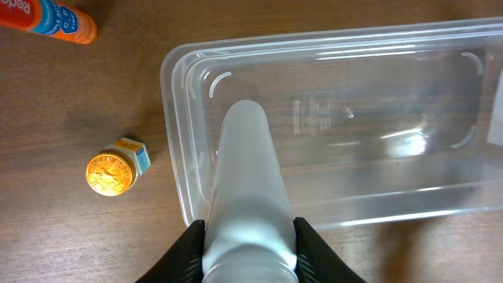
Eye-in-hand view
1. Bucketing x into two bins where bin 0 is the left half, which does the small gold-lidded jar at (119, 164) fall in, column 0 or column 1?
column 0
2. If this image were projected onto a thin translucent screen, which side of the small gold-lidded jar at (119, 164) would the white bottle at (248, 255) seem to be on, left or right, to someone standing beside the projector?
right
3. If this picture were rotated 90 degrees clockwise, which of the small gold-lidded jar at (119, 164) or the white bottle at (248, 255) would be further left?
the white bottle
4. Suppose we store range-from-camera for the small gold-lidded jar at (119, 164) and the white bottle at (248, 255). Which gets the minimum of the two ranges, the small gold-lidded jar at (119, 164) or the white bottle at (248, 255)?
the white bottle
